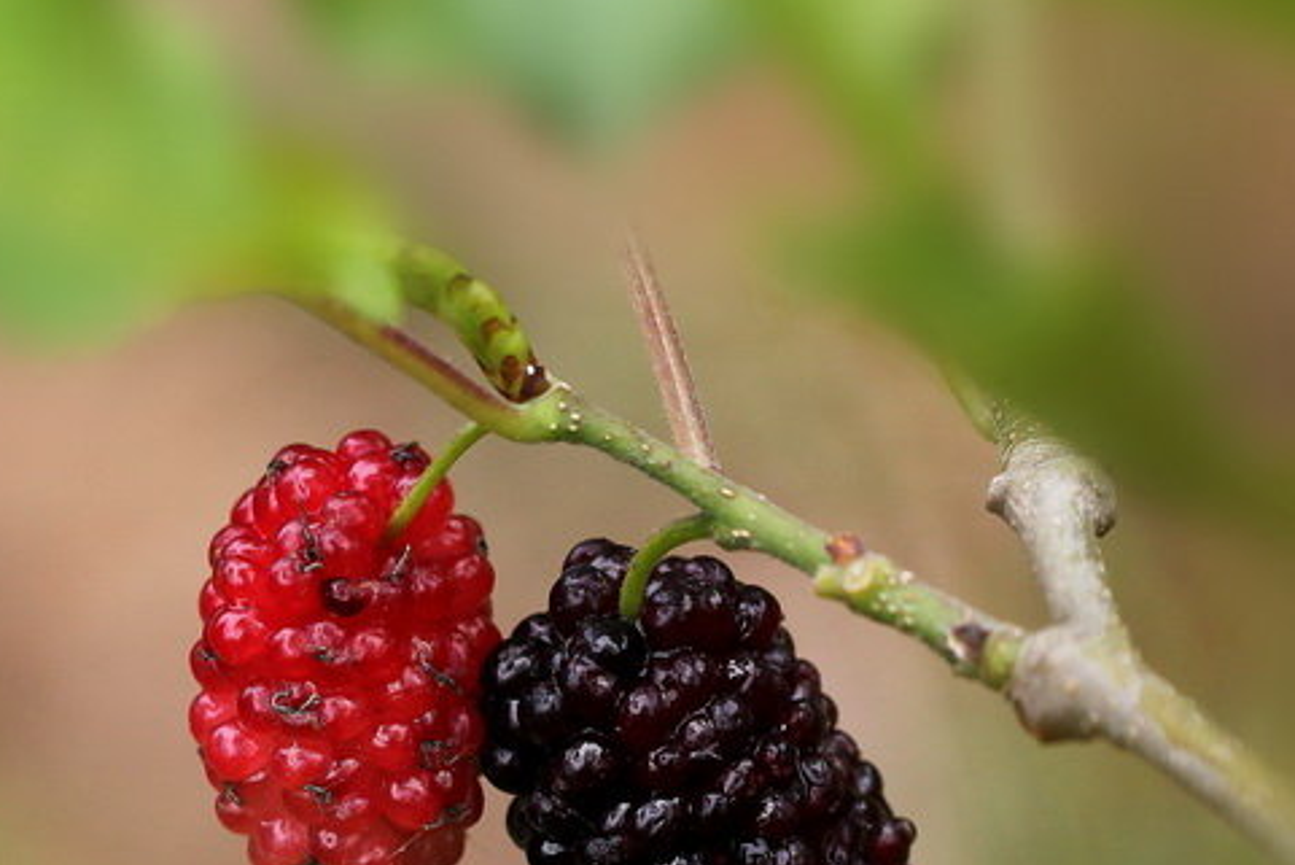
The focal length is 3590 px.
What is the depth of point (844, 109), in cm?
9.5
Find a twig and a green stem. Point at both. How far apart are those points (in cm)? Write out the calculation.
Twig: at (669, 357), depth ≈ 14.4 cm
Green stem: at (706, 497), depth ≈ 14.2 cm
Gap across the image ≈ 0.6 cm
Depth gap = 14.4 - 14.2 = 0.2 cm
Total distance = √(gap across the image² + depth gap²) = √(0.6² + 0.2²) = 0.6 cm
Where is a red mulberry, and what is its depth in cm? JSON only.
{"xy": [343, 669], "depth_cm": 16.2}
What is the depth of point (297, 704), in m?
0.163
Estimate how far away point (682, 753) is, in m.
0.161
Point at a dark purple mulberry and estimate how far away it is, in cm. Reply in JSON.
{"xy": [709, 815], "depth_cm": 16.1}
